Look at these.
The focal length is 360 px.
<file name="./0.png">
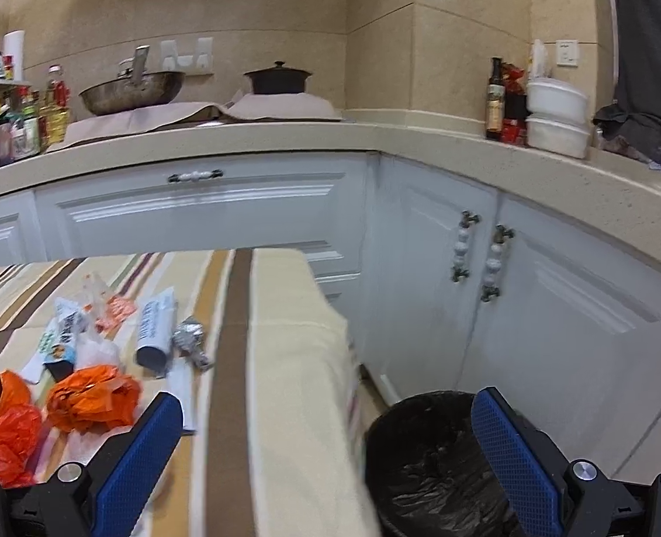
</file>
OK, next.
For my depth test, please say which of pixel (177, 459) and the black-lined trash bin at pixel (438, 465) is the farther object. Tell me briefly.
Looks like the black-lined trash bin at pixel (438, 465).
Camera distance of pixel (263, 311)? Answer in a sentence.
That's 0.362 metres.
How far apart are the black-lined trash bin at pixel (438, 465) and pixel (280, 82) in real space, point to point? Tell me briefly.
~0.986 metres
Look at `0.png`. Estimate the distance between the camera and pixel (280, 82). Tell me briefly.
Roughly 0.912 metres from the viewpoint.
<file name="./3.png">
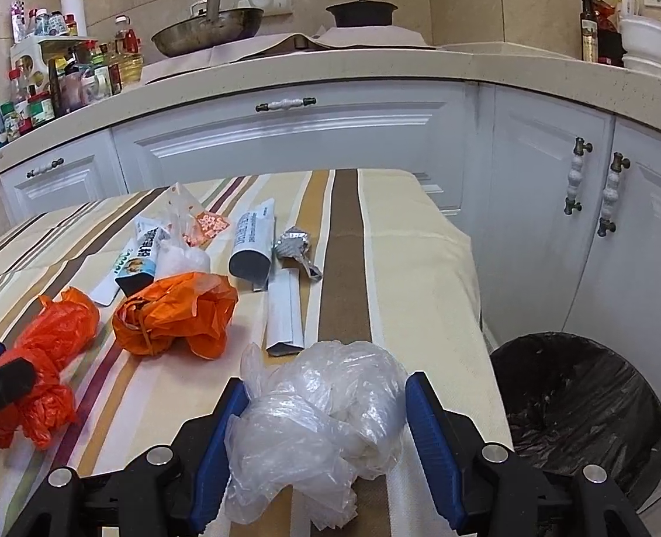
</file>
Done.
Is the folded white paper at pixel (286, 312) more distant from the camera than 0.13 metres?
Yes.
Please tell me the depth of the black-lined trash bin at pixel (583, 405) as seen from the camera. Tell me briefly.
0.374 metres from the camera.
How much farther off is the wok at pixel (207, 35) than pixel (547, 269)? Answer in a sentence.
The wok at pixel (207, 35) is farther by 0.164 metres.
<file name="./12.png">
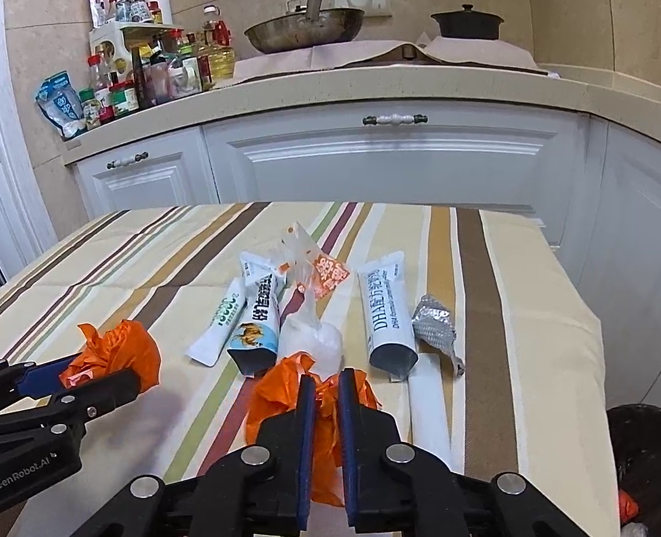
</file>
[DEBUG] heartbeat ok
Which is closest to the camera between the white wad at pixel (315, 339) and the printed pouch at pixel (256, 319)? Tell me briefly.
The white wad, it seems.
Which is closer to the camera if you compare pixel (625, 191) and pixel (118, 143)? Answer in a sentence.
Pixel (625, 191) sits closer.
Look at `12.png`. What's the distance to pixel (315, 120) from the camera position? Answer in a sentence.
I'd estimate 0.648 metres.
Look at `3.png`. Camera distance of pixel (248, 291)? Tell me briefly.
About 0.244 metres from the camera.
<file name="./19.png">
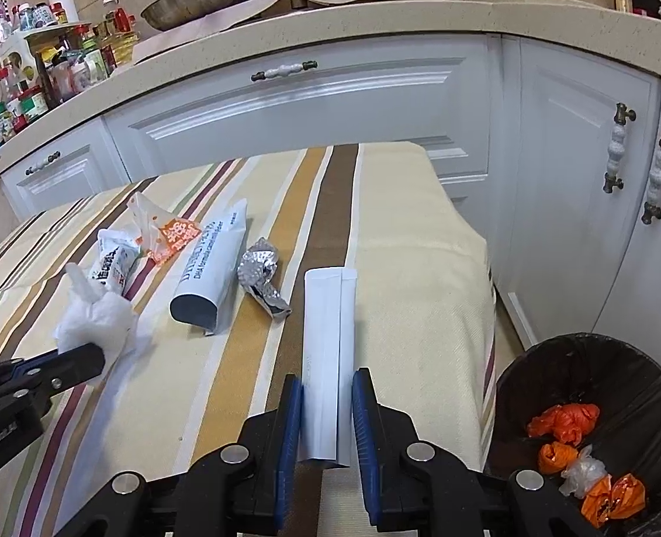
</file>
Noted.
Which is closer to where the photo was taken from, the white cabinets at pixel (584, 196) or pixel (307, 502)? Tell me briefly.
Going with pixel (307, 502).
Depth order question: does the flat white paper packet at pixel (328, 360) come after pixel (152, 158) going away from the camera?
No.
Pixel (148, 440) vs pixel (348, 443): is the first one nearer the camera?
No.
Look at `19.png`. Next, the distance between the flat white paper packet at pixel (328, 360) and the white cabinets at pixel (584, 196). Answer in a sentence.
I get 0.504 metres.
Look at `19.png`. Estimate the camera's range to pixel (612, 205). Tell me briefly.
Maybe 0.364 metres.
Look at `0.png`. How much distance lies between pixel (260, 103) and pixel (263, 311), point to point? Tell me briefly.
About 0.678 metres apart.
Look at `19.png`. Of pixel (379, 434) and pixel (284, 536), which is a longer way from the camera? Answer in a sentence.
Pixel (284, 536) is deeper.
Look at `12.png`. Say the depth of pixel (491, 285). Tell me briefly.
Depth: 0.284 metres.
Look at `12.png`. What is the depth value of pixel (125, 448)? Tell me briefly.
Close to 0.179 metres.
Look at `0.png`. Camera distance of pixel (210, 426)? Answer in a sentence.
Its depth is about 0.218 metres.
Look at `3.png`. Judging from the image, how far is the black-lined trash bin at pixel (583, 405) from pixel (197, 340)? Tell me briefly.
Just about 0.484 metres.
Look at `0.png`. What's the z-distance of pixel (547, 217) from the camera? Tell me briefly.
0.392 metres.
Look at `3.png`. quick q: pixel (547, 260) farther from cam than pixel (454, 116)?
No.
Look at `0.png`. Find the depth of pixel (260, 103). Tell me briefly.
Depth: 0.839 metres.
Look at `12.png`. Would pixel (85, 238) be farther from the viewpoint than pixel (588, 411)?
Yes.
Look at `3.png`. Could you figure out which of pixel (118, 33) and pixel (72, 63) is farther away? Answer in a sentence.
Pixel (118, 33) is further away.
